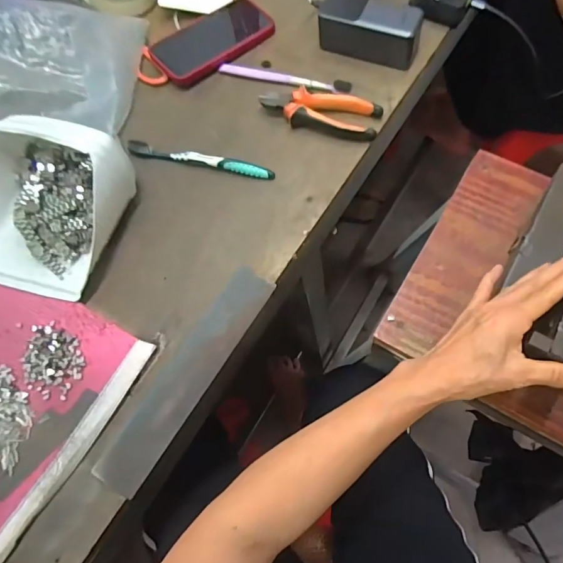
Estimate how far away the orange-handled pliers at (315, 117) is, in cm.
52.1
